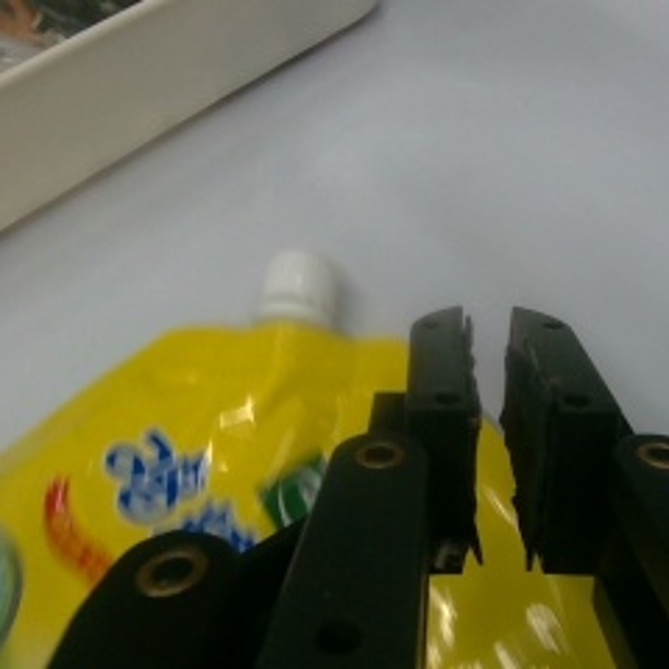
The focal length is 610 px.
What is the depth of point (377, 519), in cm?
6.1
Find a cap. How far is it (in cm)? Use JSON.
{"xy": [296, 285], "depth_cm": 16.7}
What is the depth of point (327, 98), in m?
0.211
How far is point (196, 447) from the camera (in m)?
0.138
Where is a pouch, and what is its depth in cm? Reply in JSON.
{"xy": [196, 461], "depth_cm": 13.6}
